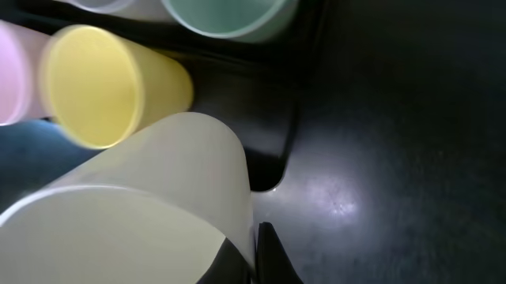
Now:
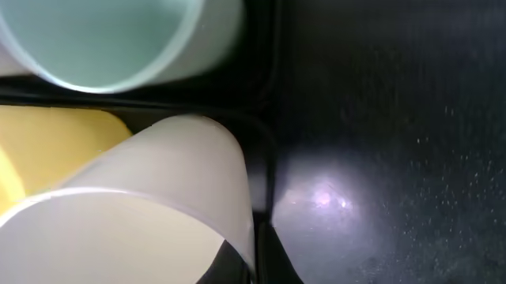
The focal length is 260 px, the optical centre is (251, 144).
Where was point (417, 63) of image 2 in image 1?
[417, 62]
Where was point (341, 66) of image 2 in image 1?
[361, 54]
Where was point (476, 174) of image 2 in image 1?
[442, 153]
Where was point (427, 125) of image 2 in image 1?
[415, 110]
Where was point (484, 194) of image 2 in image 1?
[445, 169]
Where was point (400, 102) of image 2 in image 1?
[398, 88]
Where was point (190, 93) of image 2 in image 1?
[243, 54]
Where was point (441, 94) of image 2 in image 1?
[429, 88]
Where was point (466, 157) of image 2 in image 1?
[438, 138]
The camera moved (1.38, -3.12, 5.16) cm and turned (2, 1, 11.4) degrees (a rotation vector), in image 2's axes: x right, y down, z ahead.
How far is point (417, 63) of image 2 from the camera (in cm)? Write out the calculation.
Match in image 1: (417, 62)
Lens distortion: small
With the camera's turn undone = (417, 62) rotated by (-2, -1, -11.4) degrees = (391, 43)
Disparity in x = 391 - 417 = -26 px
Pixels from centre = 391 - 251 = 140 px
Depth = (focal length * move right - pixels from centre * move ahead) / disparity = (260 * 1.38 - 140 * 5.16) / (-26) = (358.8 - 722.4) / (-26) = -363.6 / (-26) = 14.0 cm
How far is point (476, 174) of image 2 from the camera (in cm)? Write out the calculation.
Match in image 1: (442, 153)
Lens distortion: small
With the camera's turn undone = (442, 153) rotated by (-2, -1, -11.4) degrees = (434, 125)
Disparity in y = 125 - 174 = -49 px
Pixels from centre = 125 - 144 = -19 px
Depth = (focal length * move down - pixels from centre * move ahead) / disparity = (260 * (-3.12) - (-19) * 5.16) / (-49) = (-811.2 - (-98.04)) / (-49) = -713.16 / (-49) = 14.6 cm
